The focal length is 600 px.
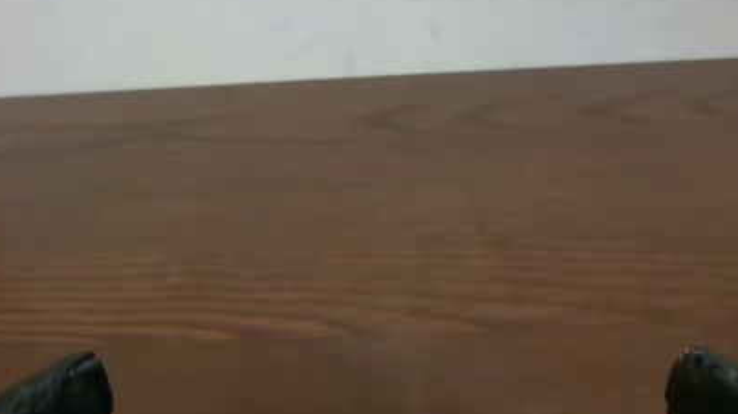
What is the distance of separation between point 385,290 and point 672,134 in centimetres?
28.4

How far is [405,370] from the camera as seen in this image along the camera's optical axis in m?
0.31

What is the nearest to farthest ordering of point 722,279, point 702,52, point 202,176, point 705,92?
point 722,279
point 202,176
point 705,92
point 702,52

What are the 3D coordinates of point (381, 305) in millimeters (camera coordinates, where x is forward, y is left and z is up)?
(345, -8, -56)

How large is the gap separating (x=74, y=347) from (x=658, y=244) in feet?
1.14

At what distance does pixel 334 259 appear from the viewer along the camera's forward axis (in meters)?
0.38

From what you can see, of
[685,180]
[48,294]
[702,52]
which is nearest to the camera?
[48,294]

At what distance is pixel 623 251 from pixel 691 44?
327 mm

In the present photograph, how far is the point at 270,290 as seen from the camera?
364mm

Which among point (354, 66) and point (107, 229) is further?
point (354, 66)

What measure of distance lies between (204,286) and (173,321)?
3.0cm

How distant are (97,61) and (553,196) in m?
0.47

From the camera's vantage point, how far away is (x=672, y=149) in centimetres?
45.2

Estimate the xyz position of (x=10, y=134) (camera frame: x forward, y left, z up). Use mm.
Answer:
(569, 339, 69)

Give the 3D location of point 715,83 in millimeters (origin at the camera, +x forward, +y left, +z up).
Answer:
(537, -325, 116)

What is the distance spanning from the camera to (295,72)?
0.61 meters

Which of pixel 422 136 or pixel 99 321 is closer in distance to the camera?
pixel 99 321

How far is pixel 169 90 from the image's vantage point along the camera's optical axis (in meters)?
0.62

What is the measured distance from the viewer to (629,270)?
349 mm

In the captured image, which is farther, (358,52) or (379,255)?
(358,52)

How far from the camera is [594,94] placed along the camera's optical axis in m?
0.54

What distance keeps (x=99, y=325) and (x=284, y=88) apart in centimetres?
32.0

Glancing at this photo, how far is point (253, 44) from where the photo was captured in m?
0.59
